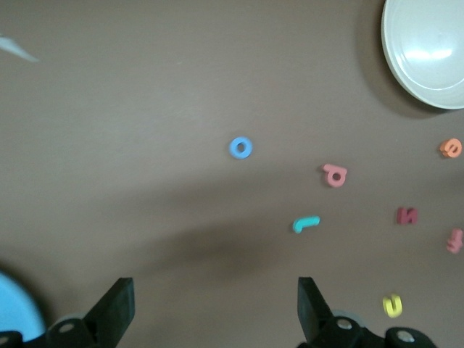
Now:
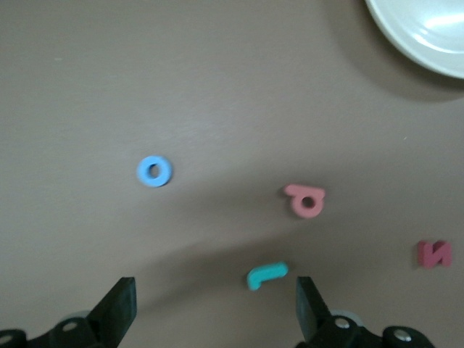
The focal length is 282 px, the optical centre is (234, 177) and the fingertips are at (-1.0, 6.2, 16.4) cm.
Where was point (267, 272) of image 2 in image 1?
[307, 221]
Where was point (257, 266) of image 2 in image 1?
[300, 217]
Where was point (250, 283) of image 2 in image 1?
[295, 227]
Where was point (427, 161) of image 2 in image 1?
[408, 156]
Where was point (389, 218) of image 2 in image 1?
[383, 191]
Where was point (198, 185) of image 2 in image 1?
[268, 160]
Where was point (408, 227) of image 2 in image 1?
[393, 197]
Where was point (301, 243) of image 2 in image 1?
[329, 203]
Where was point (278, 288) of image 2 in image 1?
[312, 233]
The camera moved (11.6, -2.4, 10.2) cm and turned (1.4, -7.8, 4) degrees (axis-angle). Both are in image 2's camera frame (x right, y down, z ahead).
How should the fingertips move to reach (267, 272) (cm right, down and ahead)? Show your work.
Same point in image 1: (307, 221)
Lens distortion: small
With the camera's turn undone = (307, 221) rotated by (-1.4, 7.8, -4) degrees = (353, 223)
Parallax in x = 353 − 267 = 86 px
Pixels from centre = 353 − 234 = 119 px
Depth = (focal length × move right − pixels from centre × move ahead) / parallax = (282 × 11.6 − 119 × 10.2) / 86 = (3271.2 − 1213.8) / 86 = 2057.4 / 86 = 23.9 cm
Right of the camera = (x − centre x) × depth / focal length = (267 − 234) × 23.9 / 282 = 2.8 cm
Down from the camera = (y − centre y) × depth / focal length = (272 − 177) × 23.9 / 282 = 8.1 cm
From the fingertips = (right, down, depth) − fingertips = (2.8, 8.1, 23.9) − (-1.0, 6.2, 16.4) = (3.8, 1.9, 7.5) cm
Is that point where the fingertips would close? no
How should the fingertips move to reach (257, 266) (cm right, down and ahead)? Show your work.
Same point in image 1: (300, 217)
Lens distortion: small
With the camera's turn undone = (300, 217) rotated by (-1.4, 7.8, -4) degrees = (345, 220)
Parallax in x = 345 − 257 = 88 px
Pixels from centre = 345 − 234 = 111 px
Depth = (focal length × move right − pixels from centre × move ahead) / parallax = (282 × 11.6 − 111 × 10.2) / 88 = (3271.2 − 1132.2) / 88 = 2139 / 88 = 24.3 cm
Right of the camera = (x − centre x) × depth / focal length = (257 − 234) × 24.3 / 282 = 2.0 cm
Down from the camera = (y − centre y) × depth / focal length = (266 − 177) × 24.3 / 282 = 7.7 cm
From the fingertips = (right, down, depth) − fingertips = (2.0, 7.7, 24.3) − (-1.0, 6.2, 16.4) = (3.0, 1.5, 7.9) cm
Is that point where the fingertips would close? no
